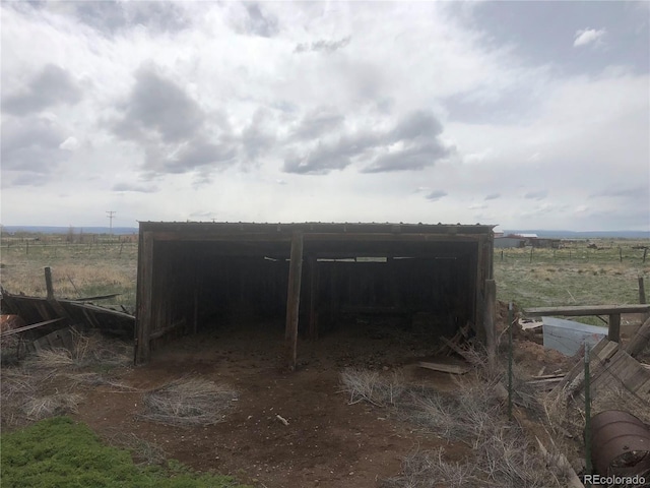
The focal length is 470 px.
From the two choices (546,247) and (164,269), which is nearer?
(164,269)

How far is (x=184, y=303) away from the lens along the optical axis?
11.4 m

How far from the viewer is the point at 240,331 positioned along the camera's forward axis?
39.4ft

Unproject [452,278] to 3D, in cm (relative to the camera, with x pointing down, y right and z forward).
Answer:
(85, 319, 1178)

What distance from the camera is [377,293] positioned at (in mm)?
12422

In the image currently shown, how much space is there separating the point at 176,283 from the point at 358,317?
4.69 metres

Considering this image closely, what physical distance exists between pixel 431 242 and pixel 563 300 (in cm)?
1115

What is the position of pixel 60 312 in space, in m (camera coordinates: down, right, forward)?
(1.53, -5.92, 10.52)

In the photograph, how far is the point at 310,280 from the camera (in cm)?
1158

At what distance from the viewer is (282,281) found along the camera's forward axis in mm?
13016

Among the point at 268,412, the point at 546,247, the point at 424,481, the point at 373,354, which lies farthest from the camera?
the point at 546,247

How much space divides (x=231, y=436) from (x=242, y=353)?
430cm

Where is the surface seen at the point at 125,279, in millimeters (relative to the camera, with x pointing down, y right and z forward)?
(1681, -9575, 22562)

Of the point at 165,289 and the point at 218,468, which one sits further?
the point at 165,289

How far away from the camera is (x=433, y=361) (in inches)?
380

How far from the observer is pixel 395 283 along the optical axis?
1235 centimetres

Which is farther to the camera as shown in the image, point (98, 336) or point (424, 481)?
point (98, 336)

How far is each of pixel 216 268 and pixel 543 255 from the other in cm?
4538

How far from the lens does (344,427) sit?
6449mm

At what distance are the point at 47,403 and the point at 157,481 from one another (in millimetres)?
3169

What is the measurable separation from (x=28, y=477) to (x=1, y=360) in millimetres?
5504

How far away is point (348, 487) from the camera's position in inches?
192

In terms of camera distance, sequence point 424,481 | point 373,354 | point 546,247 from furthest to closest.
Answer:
point 546,247
point 373,354
point 424,481
